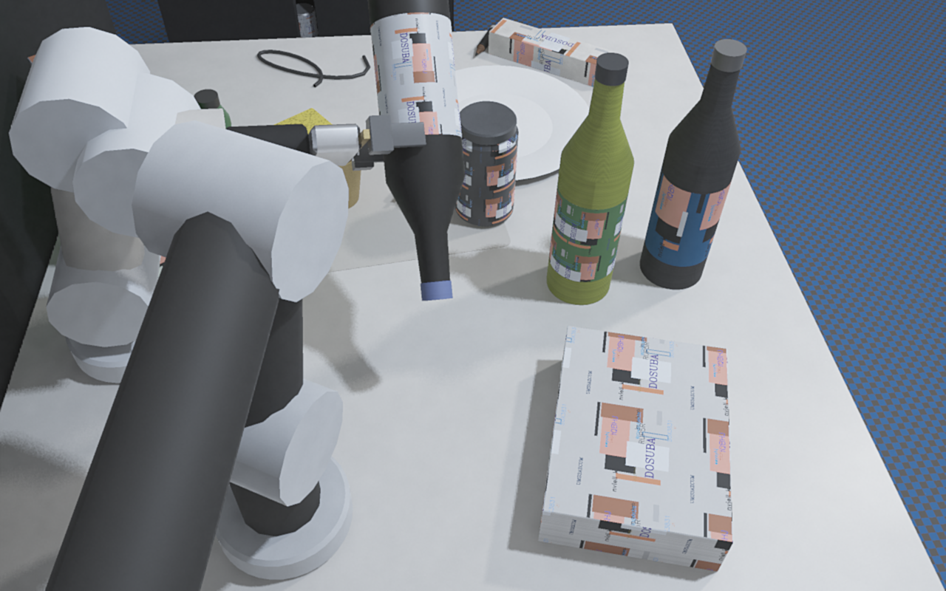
the jar at (488,163) vs the box at (545,51), which is further away box
the bottle at (695,178) vs the spot at pixel (509,46), which is further away spot at pixel (509,46)
the spot at pixel (640,524) vs the spot at pixel (234,206), which is further away spot at pixel (640,524)
the spot at pixel (186,422) vs the spot at pixel (154,258), which is further away spot at pixel (154,258)
